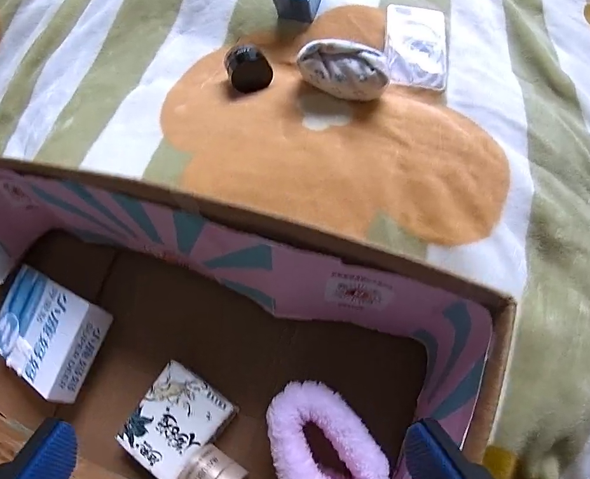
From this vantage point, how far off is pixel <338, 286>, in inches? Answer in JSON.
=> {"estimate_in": 6.9}
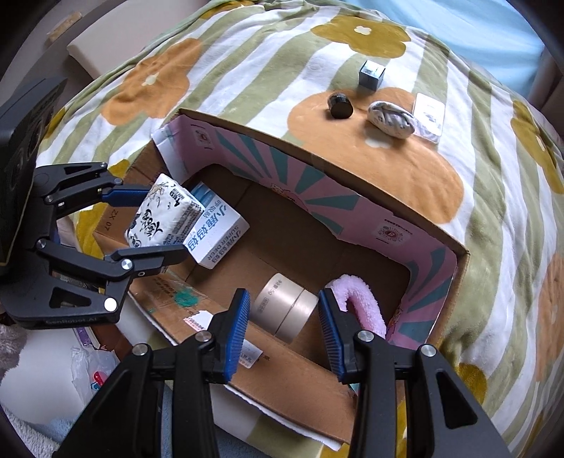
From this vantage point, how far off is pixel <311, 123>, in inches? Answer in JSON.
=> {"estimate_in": 11.0}
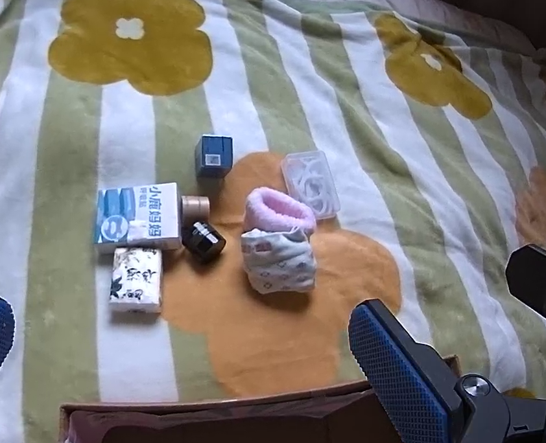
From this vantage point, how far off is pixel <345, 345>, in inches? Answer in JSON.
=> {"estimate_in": 15.7}
